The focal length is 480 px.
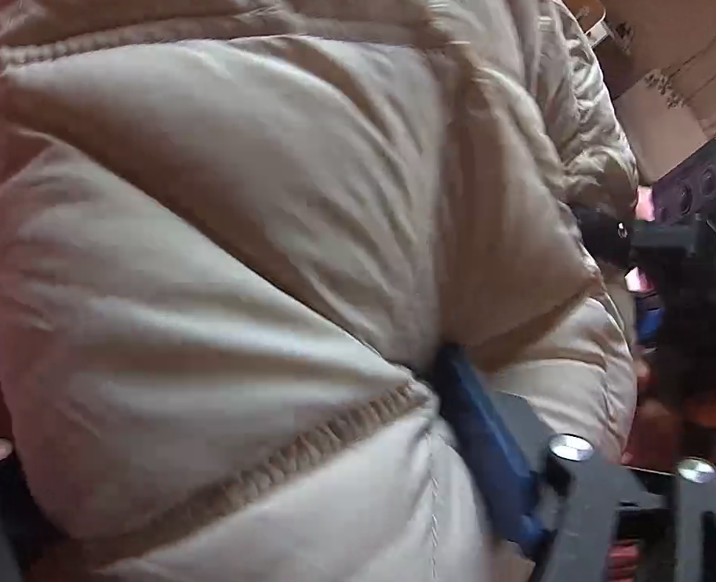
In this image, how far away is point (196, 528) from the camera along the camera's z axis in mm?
63

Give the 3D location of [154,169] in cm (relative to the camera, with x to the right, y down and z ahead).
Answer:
(-3.0, -1.8, 6.6)

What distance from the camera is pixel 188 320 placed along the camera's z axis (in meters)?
0.064

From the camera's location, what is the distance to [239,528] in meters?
0.064

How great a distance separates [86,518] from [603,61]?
326.1 centimetres

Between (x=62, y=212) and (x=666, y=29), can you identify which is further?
(x=666, y=29)

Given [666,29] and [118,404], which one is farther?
[666,29]

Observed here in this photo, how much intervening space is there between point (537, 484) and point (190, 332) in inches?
2.79

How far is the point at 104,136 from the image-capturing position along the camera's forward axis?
0.062 meters

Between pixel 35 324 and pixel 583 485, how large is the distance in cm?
9.3

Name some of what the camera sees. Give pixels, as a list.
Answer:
- cream puffer jacket (250,144)

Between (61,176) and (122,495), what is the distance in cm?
4.8

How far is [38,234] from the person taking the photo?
59mm

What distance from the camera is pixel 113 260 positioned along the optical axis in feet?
0.199

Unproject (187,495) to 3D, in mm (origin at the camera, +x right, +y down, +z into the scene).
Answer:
(-23, 31, 64)

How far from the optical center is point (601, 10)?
5.930ft

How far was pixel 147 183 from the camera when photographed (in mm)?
66
